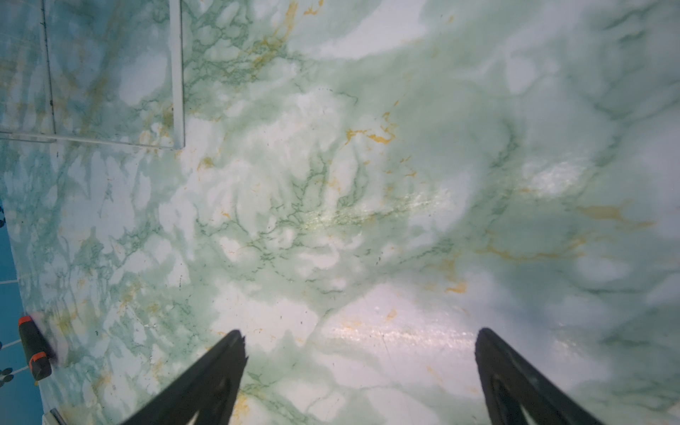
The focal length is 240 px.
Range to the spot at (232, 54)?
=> 0.165 m
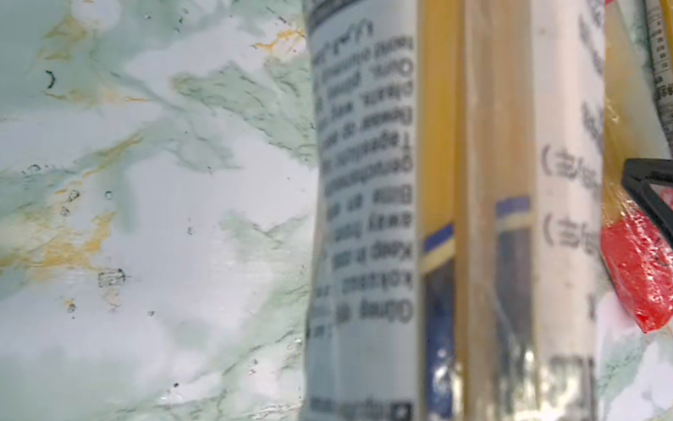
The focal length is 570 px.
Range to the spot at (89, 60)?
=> 0.233 m
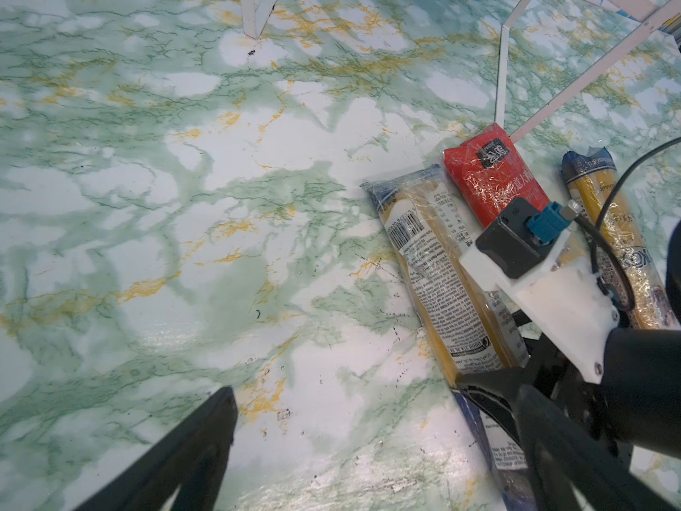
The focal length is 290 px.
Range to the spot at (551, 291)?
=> 0.151 m
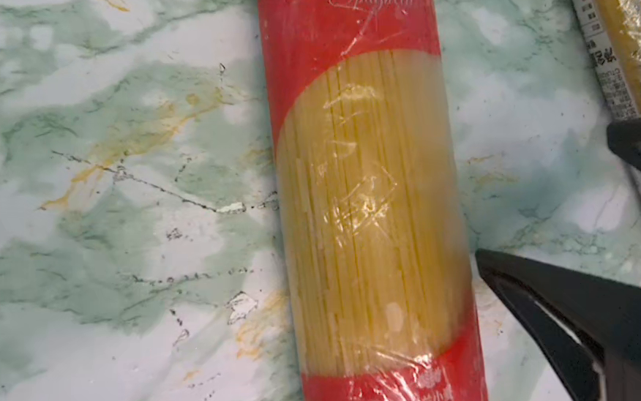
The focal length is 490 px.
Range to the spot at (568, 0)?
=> 0.285 m
